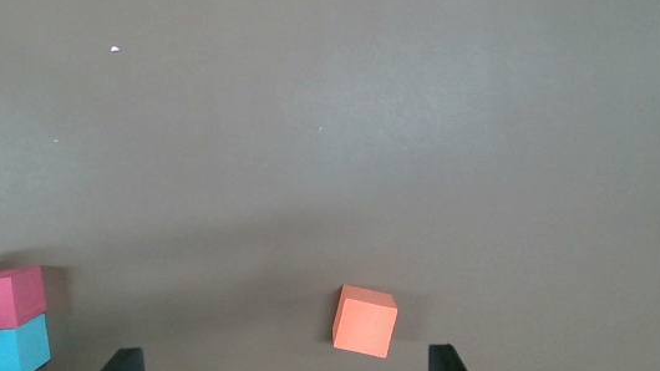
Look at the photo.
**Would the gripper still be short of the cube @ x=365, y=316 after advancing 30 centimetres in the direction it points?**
yep

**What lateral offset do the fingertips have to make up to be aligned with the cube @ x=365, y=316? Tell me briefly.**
Lining my fingers up with the cube @ x=365, y=316 takes a sideways move of 6.5 centimetres right.

